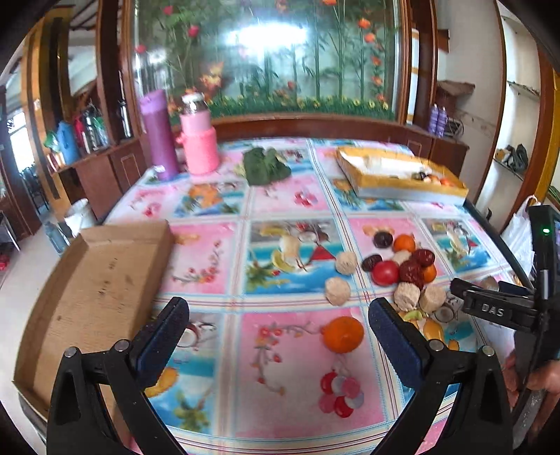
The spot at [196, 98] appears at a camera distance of 35.9 cm.
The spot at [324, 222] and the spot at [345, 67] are 131.6 cm apart.
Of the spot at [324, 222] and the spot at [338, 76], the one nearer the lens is the spot at [324, 222].
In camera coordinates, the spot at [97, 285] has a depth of 21.7 cm.
